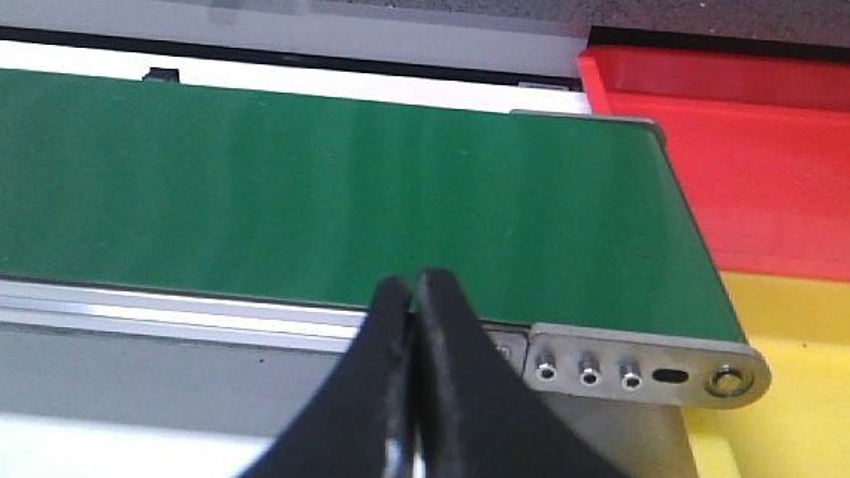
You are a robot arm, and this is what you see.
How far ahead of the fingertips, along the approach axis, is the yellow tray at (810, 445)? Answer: 5.4 in
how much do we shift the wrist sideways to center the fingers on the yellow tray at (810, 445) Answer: 6.1 in right
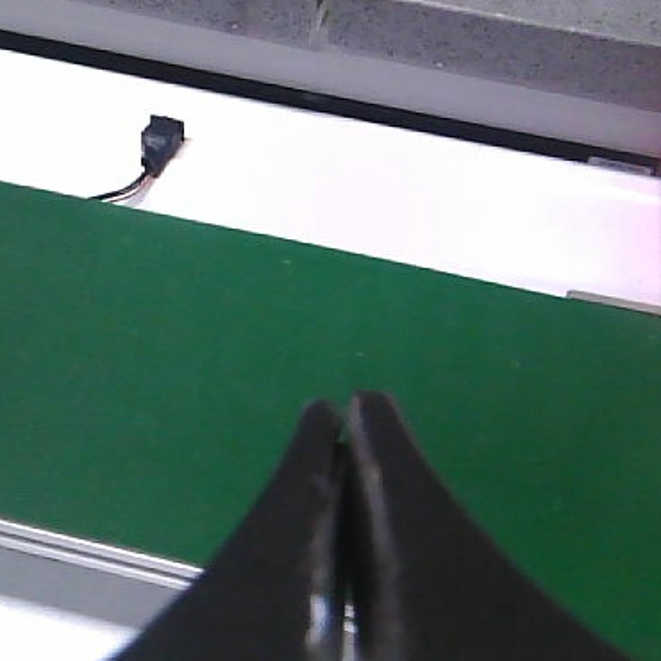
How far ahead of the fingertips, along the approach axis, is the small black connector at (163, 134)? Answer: 16.0 in
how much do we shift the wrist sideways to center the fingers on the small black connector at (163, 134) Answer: 4.3 in left
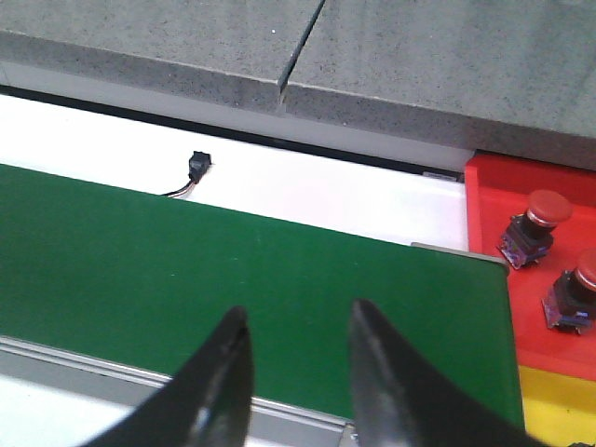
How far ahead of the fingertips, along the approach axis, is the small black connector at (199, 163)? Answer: 16.1 in
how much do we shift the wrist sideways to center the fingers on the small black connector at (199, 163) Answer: 4.5 in left
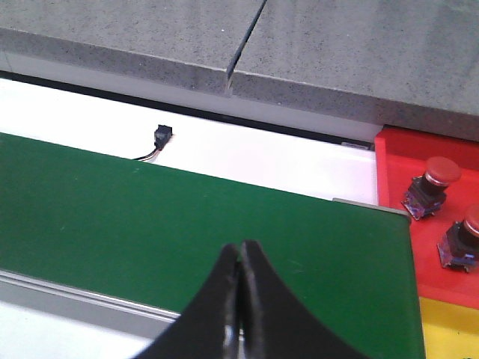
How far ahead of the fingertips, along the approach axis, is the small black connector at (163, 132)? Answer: 16.0 in
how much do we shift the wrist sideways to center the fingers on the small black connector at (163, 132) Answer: 4.3 in left
